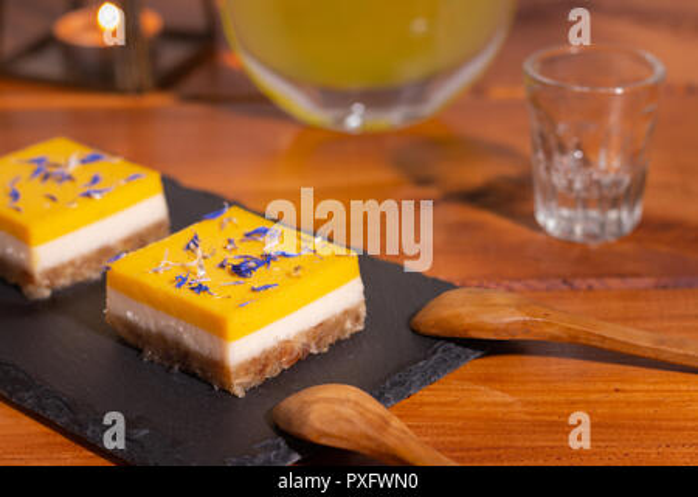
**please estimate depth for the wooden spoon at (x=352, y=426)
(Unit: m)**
0.399 m.

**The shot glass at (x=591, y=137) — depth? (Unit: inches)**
20.1 in.

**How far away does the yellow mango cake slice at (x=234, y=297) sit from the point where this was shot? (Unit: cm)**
42.7 cm.

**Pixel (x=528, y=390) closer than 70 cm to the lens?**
Yes.

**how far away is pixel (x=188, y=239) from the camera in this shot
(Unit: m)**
0.454 m.

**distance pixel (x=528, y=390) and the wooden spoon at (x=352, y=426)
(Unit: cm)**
5.4 cm.

